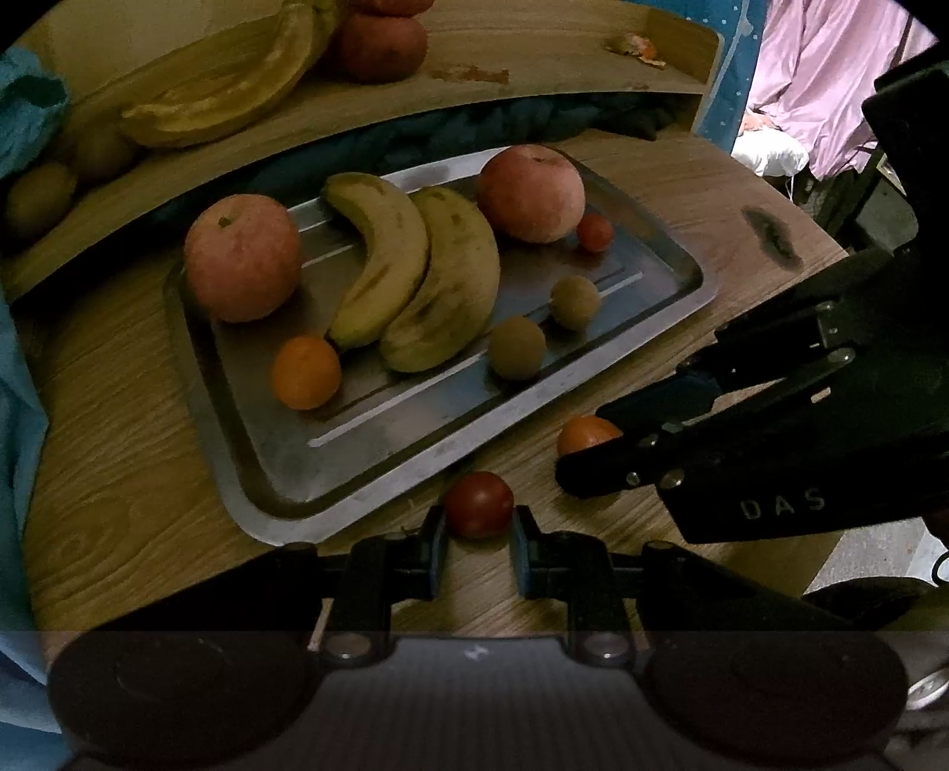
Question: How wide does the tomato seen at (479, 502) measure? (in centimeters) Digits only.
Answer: 2.7

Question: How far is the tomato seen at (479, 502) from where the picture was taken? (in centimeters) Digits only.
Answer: 16.3

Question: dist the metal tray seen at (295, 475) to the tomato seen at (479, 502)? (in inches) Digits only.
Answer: 3.5

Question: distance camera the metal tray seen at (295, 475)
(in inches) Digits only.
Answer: 7.5

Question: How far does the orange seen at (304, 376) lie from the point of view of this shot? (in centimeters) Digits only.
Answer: 18.5

